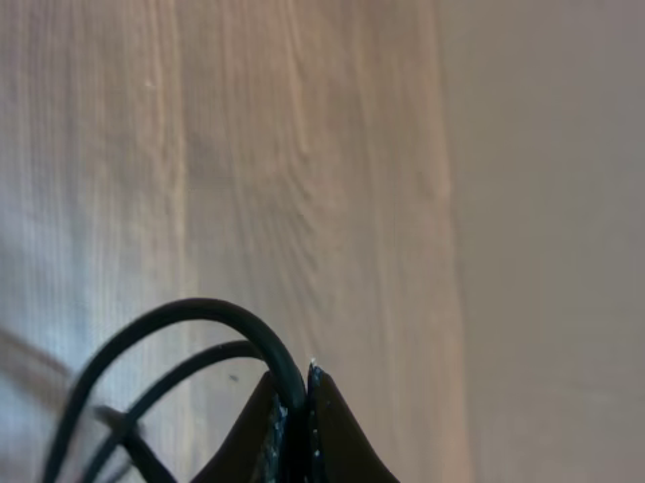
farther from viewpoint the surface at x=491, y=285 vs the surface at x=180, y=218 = The surface at x=491, y=285.
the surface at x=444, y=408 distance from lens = 0.516 m.
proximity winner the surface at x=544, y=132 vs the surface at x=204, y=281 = The surface at x=204, y=281.
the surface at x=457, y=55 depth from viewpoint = 0.570 m.
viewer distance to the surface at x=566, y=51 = 0.486 m.
